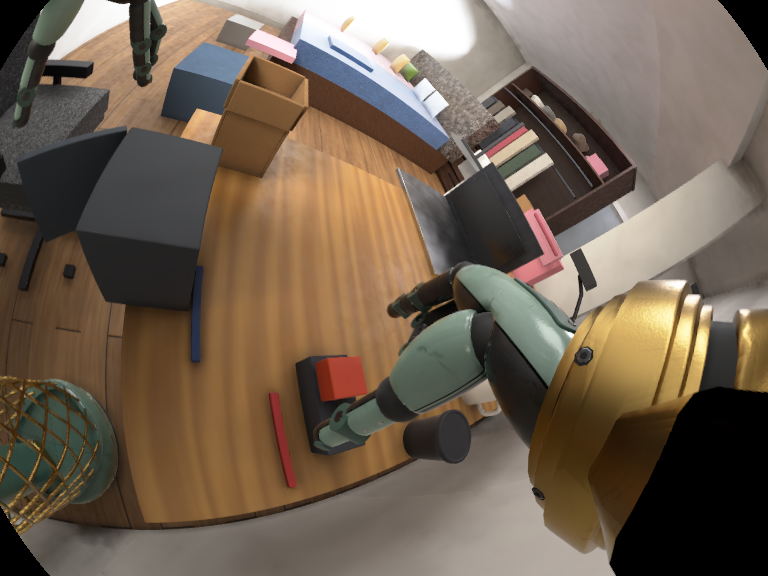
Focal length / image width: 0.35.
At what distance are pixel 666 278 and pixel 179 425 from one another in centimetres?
487.7

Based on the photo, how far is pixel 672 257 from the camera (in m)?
1.005

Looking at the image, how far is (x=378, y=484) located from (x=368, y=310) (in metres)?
1.029

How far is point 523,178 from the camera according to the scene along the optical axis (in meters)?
2.650

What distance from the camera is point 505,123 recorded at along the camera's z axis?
9.253ft

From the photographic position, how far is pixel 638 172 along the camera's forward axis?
2611 millimetres

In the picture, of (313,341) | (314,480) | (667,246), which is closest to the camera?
(314,480)

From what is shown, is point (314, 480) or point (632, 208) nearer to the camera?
point (314, 480)

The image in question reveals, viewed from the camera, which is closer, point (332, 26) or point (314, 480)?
point (314, 480)

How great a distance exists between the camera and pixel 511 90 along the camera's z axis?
9.609ft

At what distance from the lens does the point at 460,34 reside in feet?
11.400

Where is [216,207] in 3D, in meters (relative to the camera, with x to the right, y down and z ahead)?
(-0.271, -0.130, 0.358)

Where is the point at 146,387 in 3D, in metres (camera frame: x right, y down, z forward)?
(-0.269, 0.113, 0.201)

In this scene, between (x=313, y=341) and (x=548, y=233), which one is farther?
(x=548, y=233)

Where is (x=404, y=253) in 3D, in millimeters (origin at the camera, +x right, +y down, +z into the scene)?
(52, -87, 666)

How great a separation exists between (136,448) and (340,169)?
0.698 metres

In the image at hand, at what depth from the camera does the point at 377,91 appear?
220.9 cm

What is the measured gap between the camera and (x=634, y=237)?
1232 millimetres

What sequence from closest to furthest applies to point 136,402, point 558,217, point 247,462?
point 136,402 → point 247,462 → point 558,217

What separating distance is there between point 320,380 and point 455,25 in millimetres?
6249

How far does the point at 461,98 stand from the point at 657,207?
9.934 feet

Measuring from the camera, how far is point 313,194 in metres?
0.529

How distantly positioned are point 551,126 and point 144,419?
4205 mm
